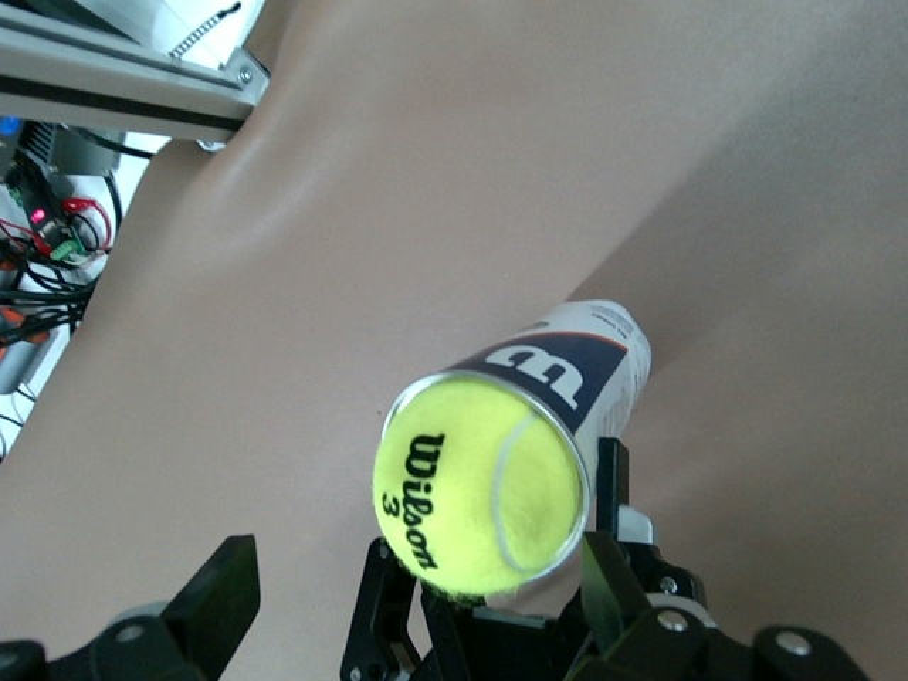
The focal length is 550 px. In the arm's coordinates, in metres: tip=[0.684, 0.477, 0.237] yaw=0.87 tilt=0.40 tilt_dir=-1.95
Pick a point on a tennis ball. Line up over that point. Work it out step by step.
Tennis ball: pixel (477, 495)
Going straight down, the gripper lands at: (421, 542)
Error right in the picture: about 0.018 m
Error up in the picture: about 0.019 m
Picture right, in the arm's axes = (cos(yaw), sin(yaw)) = (cos(0.87), sin(0.87)) = (0.645, 0.764)
Picture up, in the arm's axes = (-sin(yaw), cos(yaw)) = (-0.764, 0.645)
Move = error right * picture right + error up * picture up = 0.018 * (0.645, 0.764) + 0.019 * (-0.764, 0.645) = (-0.003, 0.026) m
Goal = tip + move = (0.684, 0.477) + (-0.003, 0.026) = (0.681, 0.503) m
Distance to move = sqrt((-0.003)^2 + 0.026^2) = 0.026 m
Lined up before moving (within 0.02 m)? 0.026 >= 0.02, so no
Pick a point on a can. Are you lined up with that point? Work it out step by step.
Can: pixel (578, 365)
Going straight down, the gripper lands at: (421, 542)
Error right in the picture: about 0.032 m
Error up in the picture: about 0.038 m
Picture right, in the arm's axes = (cos(yaw), sin(yaw)) = (cos(0.87), sin(0.87)) = (0.645, 0.764)
Picture up, in the arm's axes = (-sin(yaw), cos(yaw)) = (-0.764, 0.645)
Move = error right * picture right + error up * picture up = 0.032 * (0.645, 0.764) + 0.038 * (-0.764, 0.645) = (-0.008, 0.049) m
Goal = tip + move = (0.684, 0.477) + (-0.008, 0.049) = (0.676, 0.526) m
Distance to move = sqrt((-0.008)^2 + 0.049^2) = 0.050 m
Lined up (within 0.02 m)? 0.050 >= 0.02, so no
